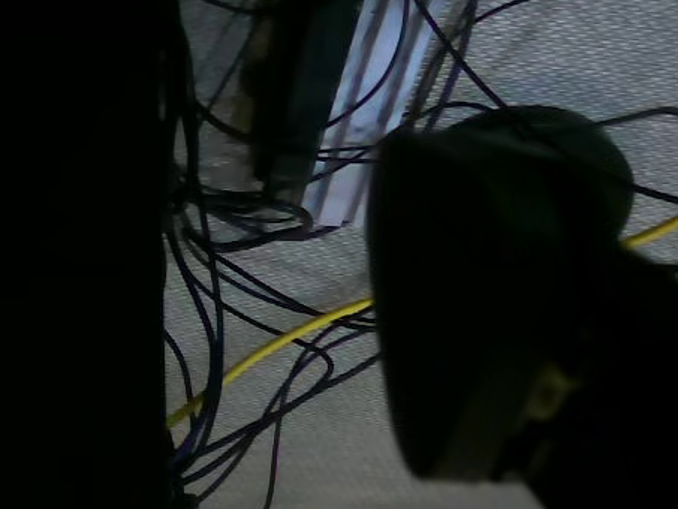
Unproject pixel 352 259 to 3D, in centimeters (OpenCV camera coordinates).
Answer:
(0.9, 0.5, 86.4)

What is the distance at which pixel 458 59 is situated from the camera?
796 mm

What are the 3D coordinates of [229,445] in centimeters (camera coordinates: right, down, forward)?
(-13.2, 22.7, 97.1)

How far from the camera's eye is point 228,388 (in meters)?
0.921

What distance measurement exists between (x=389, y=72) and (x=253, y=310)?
289 mm

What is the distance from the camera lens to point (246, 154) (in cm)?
77.6

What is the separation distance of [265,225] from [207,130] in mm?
115

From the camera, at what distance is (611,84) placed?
32.96 inches

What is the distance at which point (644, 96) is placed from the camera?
85.0 cm

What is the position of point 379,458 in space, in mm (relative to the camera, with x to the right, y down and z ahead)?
(42, 244, 1020)

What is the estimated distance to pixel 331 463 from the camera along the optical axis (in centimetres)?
101.2

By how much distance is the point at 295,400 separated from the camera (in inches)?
37.11

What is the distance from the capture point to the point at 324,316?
88.6 cm

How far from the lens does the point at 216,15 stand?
2.276 ft
